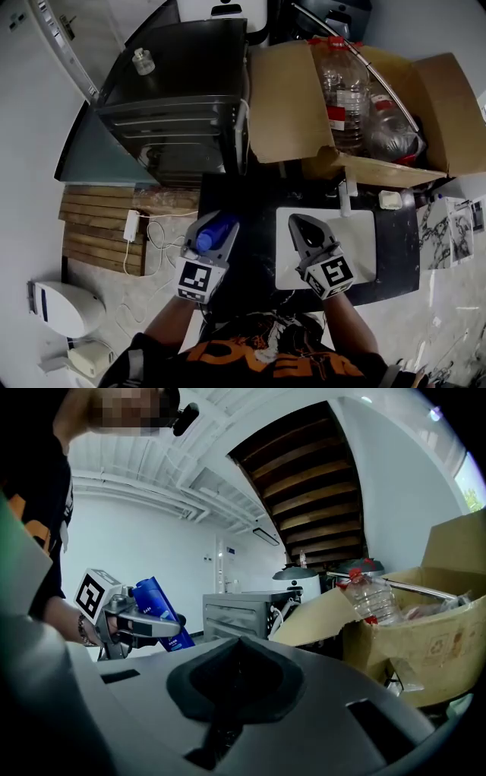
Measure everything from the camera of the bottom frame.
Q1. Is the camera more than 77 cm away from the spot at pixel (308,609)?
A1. No

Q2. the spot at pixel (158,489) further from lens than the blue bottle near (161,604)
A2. Yes

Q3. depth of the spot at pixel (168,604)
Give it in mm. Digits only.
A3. 176

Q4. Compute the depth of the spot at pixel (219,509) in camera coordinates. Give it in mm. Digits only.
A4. 2098

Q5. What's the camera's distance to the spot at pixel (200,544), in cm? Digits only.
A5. 218.6

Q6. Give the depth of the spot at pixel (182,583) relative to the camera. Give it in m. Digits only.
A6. 1.877

